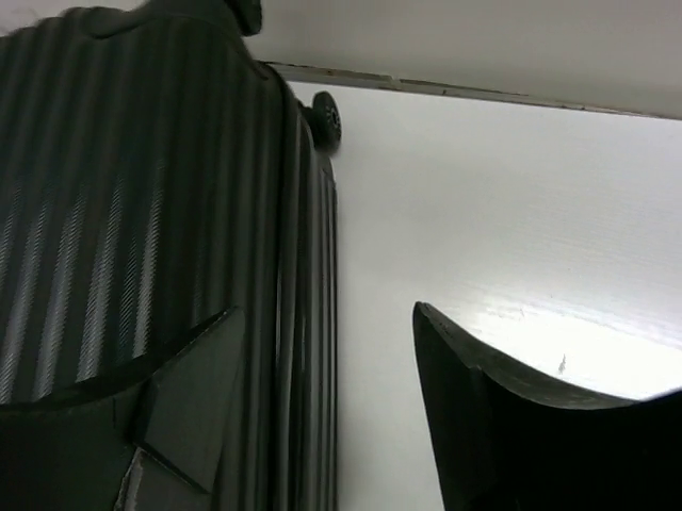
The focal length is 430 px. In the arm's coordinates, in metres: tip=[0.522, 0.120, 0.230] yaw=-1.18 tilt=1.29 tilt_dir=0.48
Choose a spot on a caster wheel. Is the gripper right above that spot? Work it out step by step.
Caster wheel: at (325, 119)
Spot straight below the gripper: (411, 375)
Gap right in the picture ≈ -0.052 m
Gap up in the picture ≈ 0.211 m
Picture right, in the arm's axes = (cos(yaw), sin(yaw)) = (cos(-1.18), sin(-1.18)) = (0.381, -0.925)
Picture up, in the arm's axes = (-sin(yaw), cos(yaw)) = (0.925, 0.381)
Move = gap right · picture right + gap up · picture up = -0.052 · (0.381, -0.925) + 0.211 · (0.925, 0.381) = (0.175, 0.128) m
Target = tip + move = (0.522, 0.120) + (0.175, 0.128) = (0.697, 0.248) m
Length of the move = √(0.175² + 0.128²) = 0.217 m
Lined up (within 0.02 m)? 0.217 ≥ 0.02, so no
